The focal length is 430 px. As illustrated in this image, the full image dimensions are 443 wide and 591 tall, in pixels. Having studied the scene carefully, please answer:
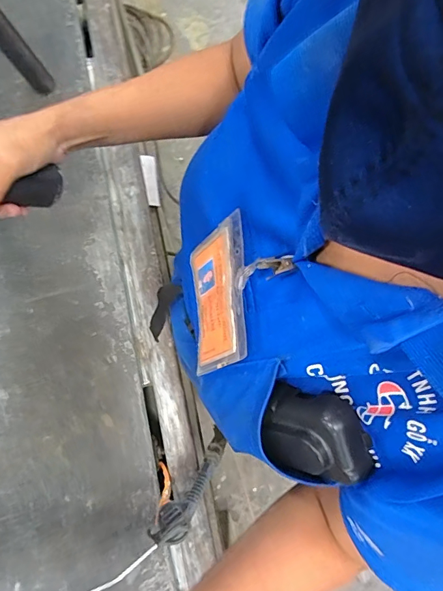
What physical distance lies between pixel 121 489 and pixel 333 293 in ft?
1.851

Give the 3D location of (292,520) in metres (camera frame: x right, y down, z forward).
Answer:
(0.060, 0.188, 0.356)

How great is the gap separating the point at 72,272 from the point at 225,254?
0.477m

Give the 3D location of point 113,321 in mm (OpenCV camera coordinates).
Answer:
(-175, 43, 687)

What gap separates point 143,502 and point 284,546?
0.366 meters

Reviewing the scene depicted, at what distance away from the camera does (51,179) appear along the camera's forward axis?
14.87 inches

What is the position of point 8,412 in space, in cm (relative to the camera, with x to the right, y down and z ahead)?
(-33.5, 18.4, 66.8)

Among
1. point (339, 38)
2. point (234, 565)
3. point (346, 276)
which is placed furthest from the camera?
point (234, 565)

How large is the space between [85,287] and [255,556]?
1.615 ft

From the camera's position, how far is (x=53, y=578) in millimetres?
628

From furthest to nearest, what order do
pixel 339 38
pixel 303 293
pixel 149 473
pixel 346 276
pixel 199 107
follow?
pixel 149 473 > pixel 199 107 > pixel 303 293 > pixel 346 276 > pixel 339 38

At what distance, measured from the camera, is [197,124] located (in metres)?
0.425

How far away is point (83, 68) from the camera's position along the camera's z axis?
2.511 feet

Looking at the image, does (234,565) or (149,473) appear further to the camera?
(149,473)

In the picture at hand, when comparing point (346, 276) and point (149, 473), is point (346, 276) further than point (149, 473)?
No

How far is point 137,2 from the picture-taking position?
1.689 meters

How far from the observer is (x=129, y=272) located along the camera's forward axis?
2.329 feet

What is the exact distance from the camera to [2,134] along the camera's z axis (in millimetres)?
340

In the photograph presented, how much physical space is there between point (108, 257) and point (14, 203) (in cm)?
34.9

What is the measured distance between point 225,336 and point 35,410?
0.501 meters

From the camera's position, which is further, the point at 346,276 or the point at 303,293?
the point at 303,293

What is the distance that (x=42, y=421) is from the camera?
665mm

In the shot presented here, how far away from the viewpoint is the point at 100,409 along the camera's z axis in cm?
67.1
